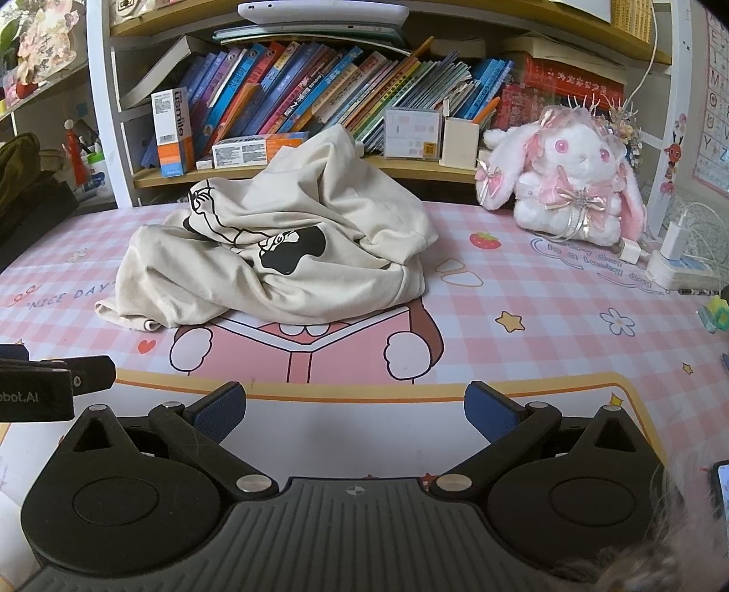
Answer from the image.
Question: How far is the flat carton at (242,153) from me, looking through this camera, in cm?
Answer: about 45.8 centimeters

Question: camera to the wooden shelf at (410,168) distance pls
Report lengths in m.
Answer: about 0.451 meters

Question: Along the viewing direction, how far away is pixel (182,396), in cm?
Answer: about 20.1 centimeters

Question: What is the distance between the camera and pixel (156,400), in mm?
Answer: about 196 millimeters

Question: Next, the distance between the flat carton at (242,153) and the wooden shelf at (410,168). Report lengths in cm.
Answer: about 25.1 centimeters

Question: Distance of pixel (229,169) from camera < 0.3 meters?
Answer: no

